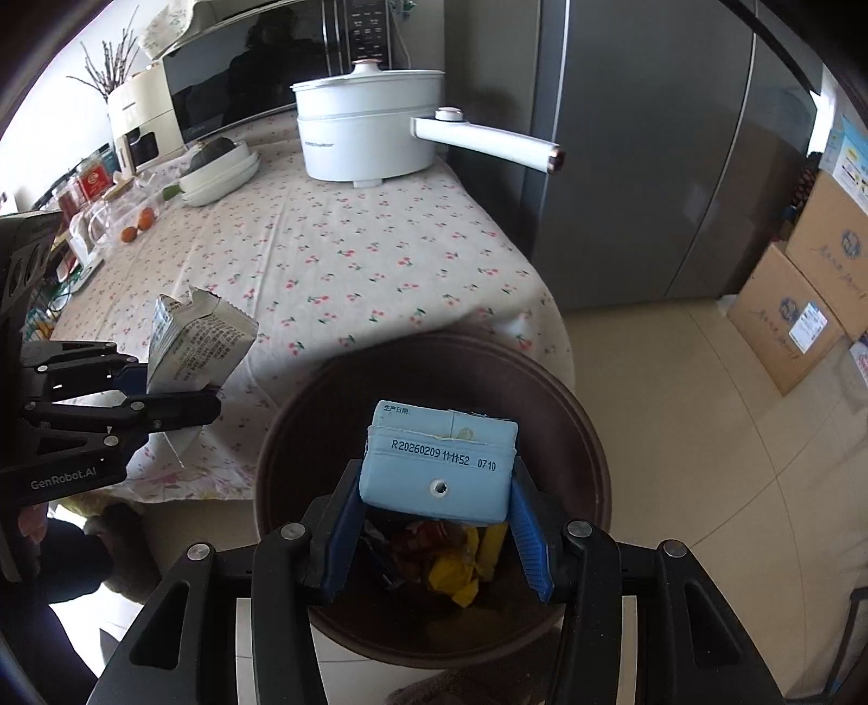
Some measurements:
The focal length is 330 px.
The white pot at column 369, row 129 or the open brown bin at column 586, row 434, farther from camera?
white pot
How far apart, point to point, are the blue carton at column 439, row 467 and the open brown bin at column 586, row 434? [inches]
6.6
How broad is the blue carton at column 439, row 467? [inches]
1.9
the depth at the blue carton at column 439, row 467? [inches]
4.1
